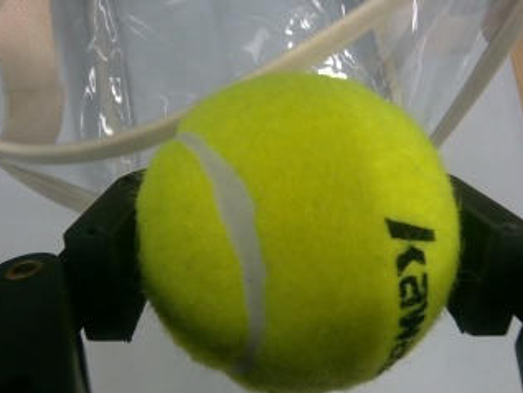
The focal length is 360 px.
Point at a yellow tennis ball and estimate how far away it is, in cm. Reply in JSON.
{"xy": [299, 212], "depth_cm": 6.1}
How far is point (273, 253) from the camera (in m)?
0.061
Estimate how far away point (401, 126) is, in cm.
7.1
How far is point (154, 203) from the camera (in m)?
0.072
